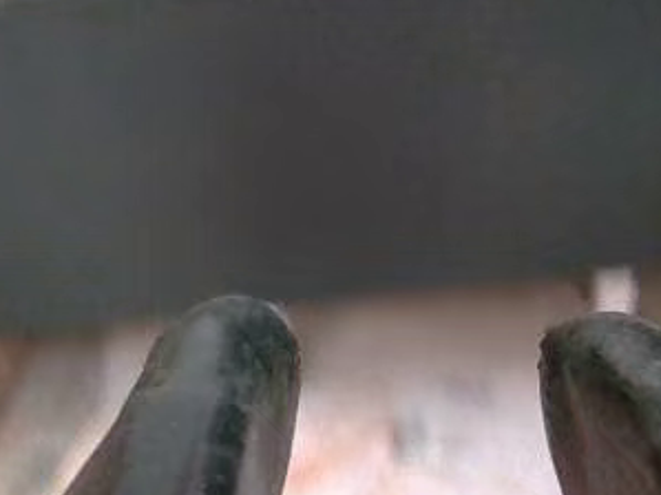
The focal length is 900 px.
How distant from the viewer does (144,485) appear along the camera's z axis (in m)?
0.06

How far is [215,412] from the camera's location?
0.07m

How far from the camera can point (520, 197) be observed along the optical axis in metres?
0.81

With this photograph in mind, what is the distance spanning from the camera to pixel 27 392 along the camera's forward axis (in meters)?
1.13

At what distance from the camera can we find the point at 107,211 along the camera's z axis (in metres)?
0.84

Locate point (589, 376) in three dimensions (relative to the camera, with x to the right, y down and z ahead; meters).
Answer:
(0.025, 0.012, 0.083)

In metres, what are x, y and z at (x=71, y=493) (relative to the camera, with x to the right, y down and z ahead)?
(-0.019, 0.018, 0.064)

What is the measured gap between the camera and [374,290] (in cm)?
86.4

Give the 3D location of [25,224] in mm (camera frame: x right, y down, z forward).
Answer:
(-282, -20, 845)

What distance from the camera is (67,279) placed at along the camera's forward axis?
2.874 feet

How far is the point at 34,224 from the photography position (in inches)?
33.27

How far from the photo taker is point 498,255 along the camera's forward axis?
0.84 metres
